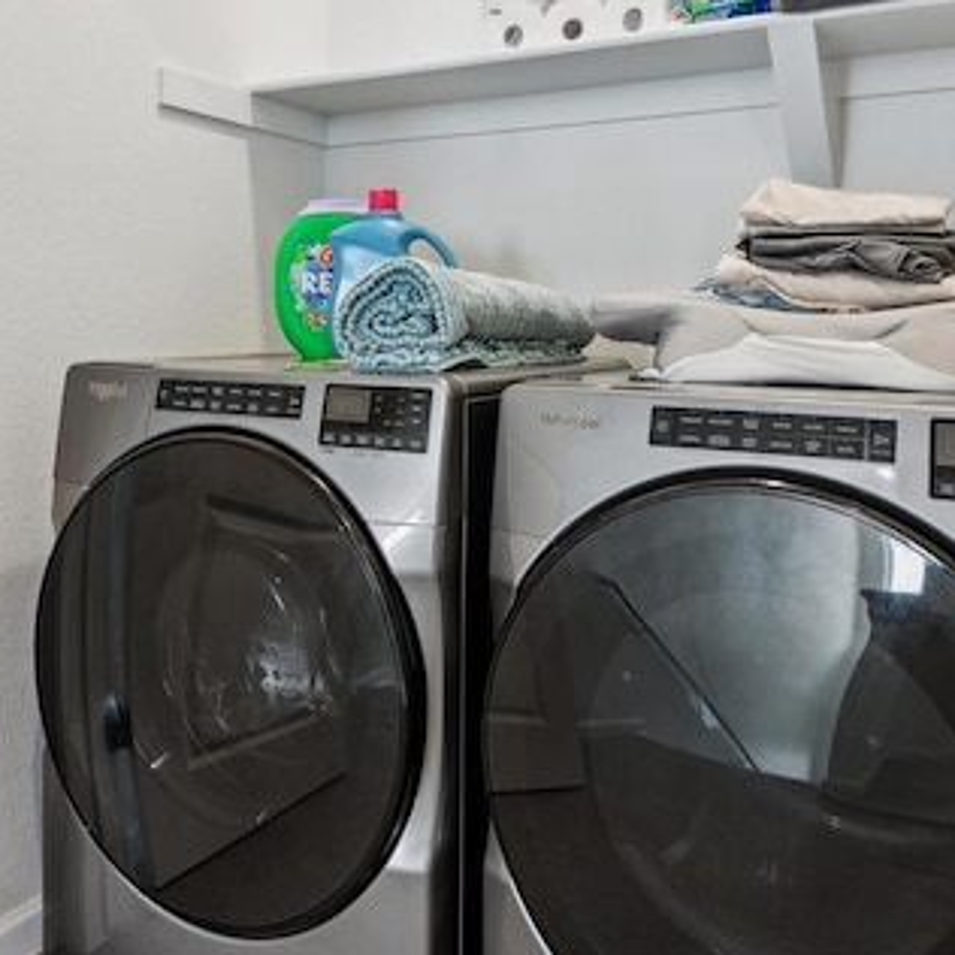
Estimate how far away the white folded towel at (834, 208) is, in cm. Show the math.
Edges: (742, 205), (953, 205)
Physical size ≈ 28.5 cm
Size in the image = 953 − 742 = 211 px
Focal length ≈ 1010 px
Distance from the camera = focal length × physical size ÷ size in the image = 1010 × 28.5 ÷ 211 = 136.4 cm
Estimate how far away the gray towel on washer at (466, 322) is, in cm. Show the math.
Edges: (335, 314), (590, 315)
Physical size ≈ 34.7 cm
Size in the image = √((590 − 335)² + (315 − 314)²) = 255 px
Distance from the camera = focal length × physical size ÷ size in the image = 1010 × 34.7 ÷ 255 = 137.4 cm
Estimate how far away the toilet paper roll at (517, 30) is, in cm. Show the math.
Edges: (484, 29), (550, 26)
Physical size ≈ 12.3 cm
Size in the image = √((550 − 484)² + (29 − 26)²) = 66 px
Distance from the camera = focal length × physical size ÷ size in the image = 1010 × 12.3 ÷ 66 = 188.2 cm
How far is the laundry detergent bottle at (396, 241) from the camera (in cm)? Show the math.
Edges: (330, 316), (453, 255)
Physical size ≈ 22.5 cm
Size in the image = √((453 − 330)² + (316 − 255)²) = 137 px
Distance from the camera = focal length × physical size ÷ size in the image = 1010 × 22.5 ÷ 137 = 165.9 cm
